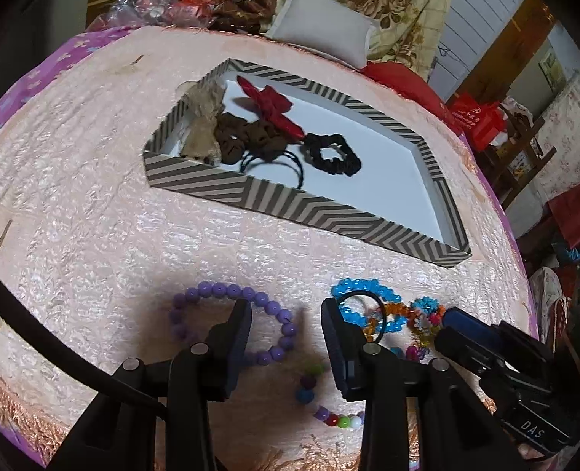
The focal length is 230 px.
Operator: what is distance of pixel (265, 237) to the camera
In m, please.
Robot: 0.172 m
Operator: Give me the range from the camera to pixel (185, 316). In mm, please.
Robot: 124 mm
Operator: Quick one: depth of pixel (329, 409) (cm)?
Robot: 12.2 cm
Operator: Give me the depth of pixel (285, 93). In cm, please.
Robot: 29.1 cm
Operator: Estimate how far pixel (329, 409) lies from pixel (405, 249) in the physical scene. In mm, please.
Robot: 156 mm
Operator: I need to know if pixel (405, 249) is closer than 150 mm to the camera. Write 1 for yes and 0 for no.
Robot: 0
